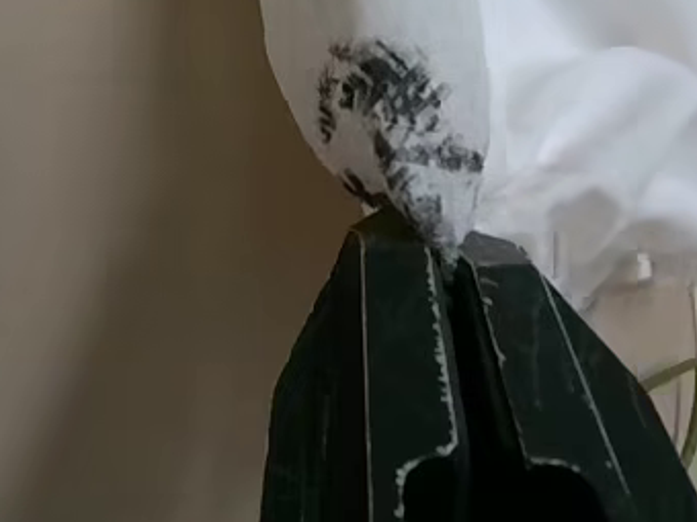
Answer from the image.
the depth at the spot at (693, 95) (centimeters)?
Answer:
Looks like 13.8 centimeters.
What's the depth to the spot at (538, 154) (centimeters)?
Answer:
Estimated at 11.0 centimeters.
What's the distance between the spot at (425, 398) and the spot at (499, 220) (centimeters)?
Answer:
Close to 4.4 centimeters.
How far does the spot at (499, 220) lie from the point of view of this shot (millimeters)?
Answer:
Its depth is about 103 millimeters.
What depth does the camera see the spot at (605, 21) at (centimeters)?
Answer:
Close to 13.8 centimeters.
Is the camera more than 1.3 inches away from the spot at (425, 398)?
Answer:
yes
